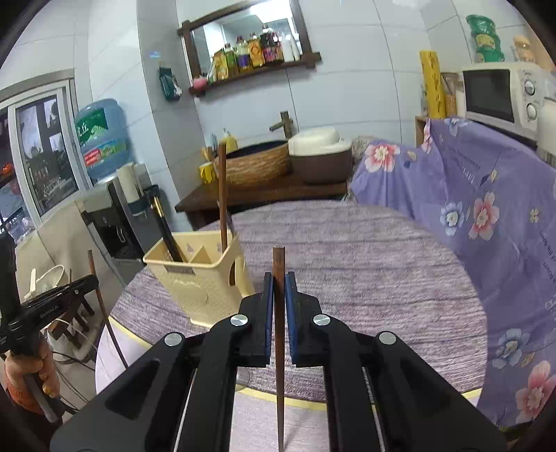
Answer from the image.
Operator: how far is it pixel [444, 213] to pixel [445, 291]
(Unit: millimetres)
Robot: Best guess: 578 mm.
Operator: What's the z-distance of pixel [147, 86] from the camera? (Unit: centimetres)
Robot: I'd estimate 71.5 cm.
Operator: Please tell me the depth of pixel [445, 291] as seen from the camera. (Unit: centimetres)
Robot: Somewhere near 26.1 cm.
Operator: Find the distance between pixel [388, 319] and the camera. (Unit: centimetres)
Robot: It's 26.4 cm away.
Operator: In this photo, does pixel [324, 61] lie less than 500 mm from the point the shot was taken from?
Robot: No
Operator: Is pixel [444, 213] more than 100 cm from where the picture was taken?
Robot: No
